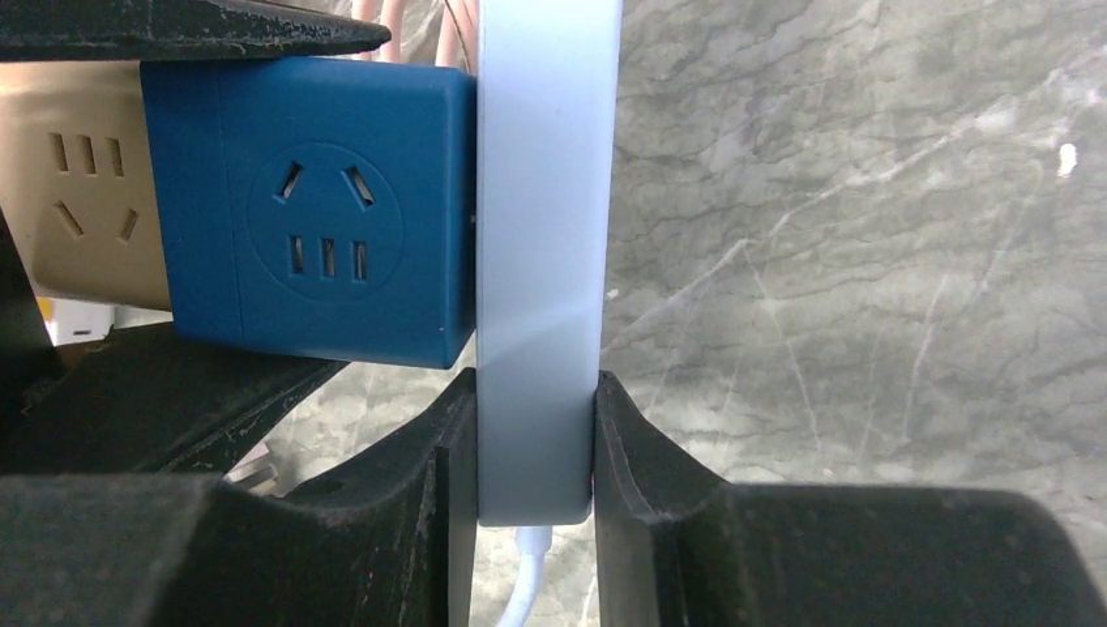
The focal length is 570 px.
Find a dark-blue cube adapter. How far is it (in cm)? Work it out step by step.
Location: (312, 150)
Edges: (159, 212), (473, 212)
Span in the image = 473 - 159 = 314 px
Real span ≈ 6.1 cm
Depth = focal length * real span / span in the image = 570 * 6.1 / 314 = 11.1 cm
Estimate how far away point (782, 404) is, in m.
0.178
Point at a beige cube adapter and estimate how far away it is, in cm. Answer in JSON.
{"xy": [78, 205], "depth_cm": 12.0}
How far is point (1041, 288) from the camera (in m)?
0.151
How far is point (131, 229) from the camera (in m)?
0.120
